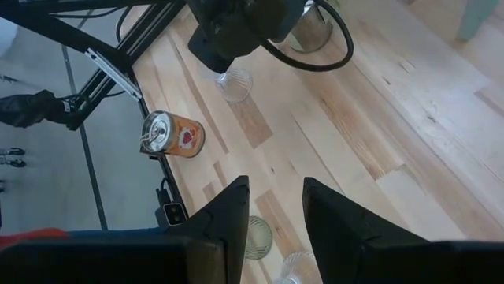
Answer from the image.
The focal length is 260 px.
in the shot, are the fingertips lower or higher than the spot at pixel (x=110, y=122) In the shot, the fingertips appear lower than the spot at pixel (x=110, y=122).
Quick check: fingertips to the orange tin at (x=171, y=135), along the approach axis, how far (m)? About 0.323 metres along the axis.
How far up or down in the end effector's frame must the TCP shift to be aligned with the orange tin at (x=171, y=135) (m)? Shift 0.086 metres down.
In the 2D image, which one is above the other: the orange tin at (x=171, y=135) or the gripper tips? The orange tin at (x=171, y=135) appears above the gripper tips in the 2D image.
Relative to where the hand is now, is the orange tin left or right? The orange tin? left.
